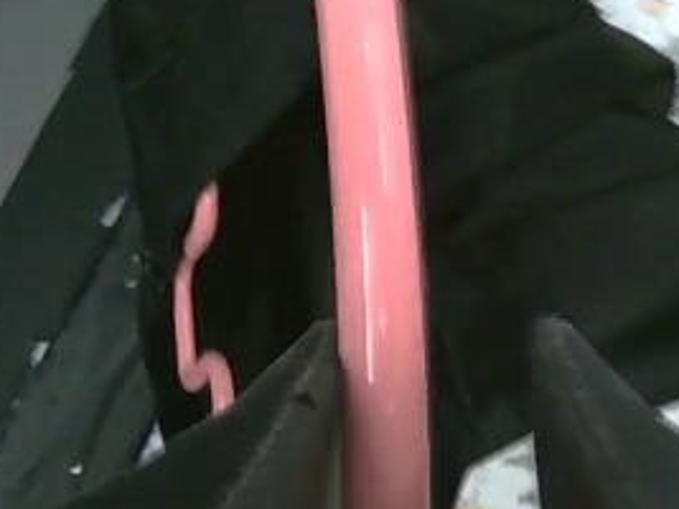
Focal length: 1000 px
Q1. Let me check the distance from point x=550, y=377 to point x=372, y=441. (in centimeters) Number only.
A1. 2.5

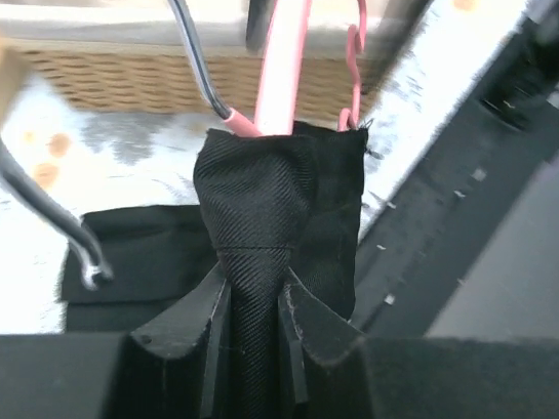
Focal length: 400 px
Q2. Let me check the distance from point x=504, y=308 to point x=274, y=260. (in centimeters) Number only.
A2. 45.4

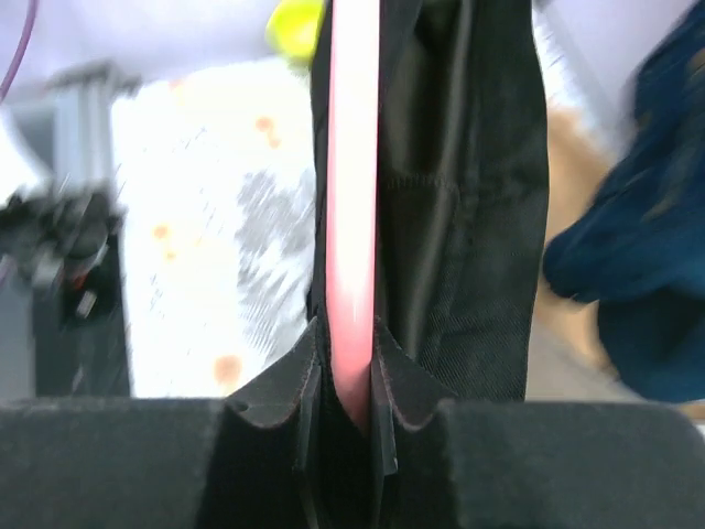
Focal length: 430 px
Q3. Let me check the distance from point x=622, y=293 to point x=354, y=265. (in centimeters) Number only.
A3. 23.1

